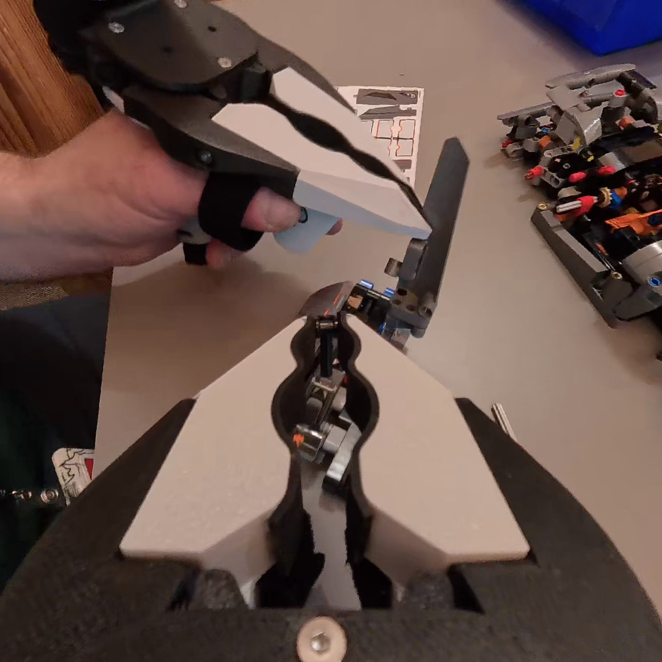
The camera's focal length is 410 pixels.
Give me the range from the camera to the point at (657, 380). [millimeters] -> The depth of the point at (657, 380) is 235 mm.
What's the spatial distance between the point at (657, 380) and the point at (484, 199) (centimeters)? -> The real-world distance between the point at (657, 380) and the point at (484, 199) is approximately 17 cm.
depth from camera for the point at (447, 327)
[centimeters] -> The estimated depth of the point at (447, 327) from the camera is 26 cm.
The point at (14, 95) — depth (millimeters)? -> The camera is separated from the point at (14, 95) by 501 mm.
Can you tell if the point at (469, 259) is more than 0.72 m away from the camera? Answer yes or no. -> No
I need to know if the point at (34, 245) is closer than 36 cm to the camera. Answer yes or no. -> Yes
